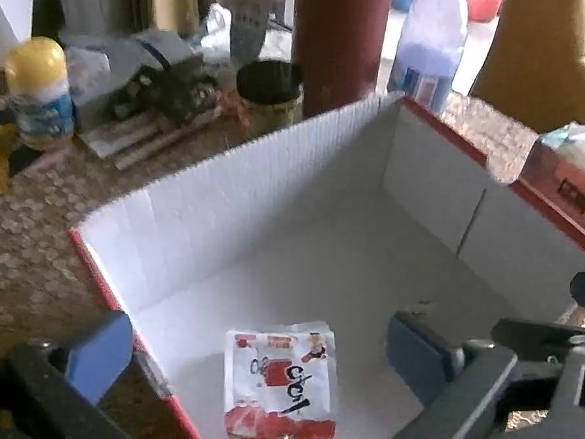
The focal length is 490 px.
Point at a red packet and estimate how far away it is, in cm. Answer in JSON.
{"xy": [280, 387], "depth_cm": 27.8}
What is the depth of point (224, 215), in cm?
33.8
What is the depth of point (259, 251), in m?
0.387
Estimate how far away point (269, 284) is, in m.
0.367
